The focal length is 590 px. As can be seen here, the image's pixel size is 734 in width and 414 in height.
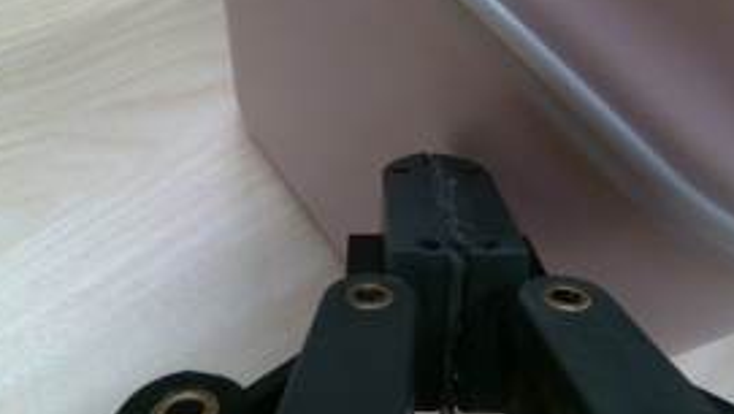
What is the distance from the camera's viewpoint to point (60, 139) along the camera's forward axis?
0.204 metres

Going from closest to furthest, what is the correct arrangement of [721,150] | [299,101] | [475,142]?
[721,150], [475,142], [299,101]

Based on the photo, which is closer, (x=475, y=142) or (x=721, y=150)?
(x=721, y=150)

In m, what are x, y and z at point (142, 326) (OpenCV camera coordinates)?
(-0.067, 0.035, 0.179)

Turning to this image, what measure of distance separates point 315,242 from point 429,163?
9.6 cm

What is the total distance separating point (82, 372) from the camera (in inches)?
6.72

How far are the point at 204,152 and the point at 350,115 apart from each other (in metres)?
0.085

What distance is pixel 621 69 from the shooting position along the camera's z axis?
68 millimetres

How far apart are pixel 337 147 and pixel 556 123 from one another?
9.0 centimetres

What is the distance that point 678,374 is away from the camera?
2.34 inches

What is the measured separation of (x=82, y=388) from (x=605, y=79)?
0.528ft

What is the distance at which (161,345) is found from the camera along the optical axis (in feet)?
0.579

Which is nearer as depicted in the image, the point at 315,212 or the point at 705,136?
the point at 705,136

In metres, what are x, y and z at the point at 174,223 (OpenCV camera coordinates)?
(-0.063, 0.005, 0.195)

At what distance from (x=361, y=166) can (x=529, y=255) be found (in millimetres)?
82

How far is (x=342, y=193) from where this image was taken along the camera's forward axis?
0.574 ft

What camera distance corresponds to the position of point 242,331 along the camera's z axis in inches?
7.14

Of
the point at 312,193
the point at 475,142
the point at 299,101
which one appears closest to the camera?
the point at 475,142

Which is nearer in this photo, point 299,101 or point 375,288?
point 375,288

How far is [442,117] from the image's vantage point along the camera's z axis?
3.96 inches

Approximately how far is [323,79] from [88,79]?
0.118 meters

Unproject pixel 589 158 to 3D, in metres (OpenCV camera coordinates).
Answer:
(0.030, -0.007, 0.078)

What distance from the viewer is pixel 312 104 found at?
0.161 m
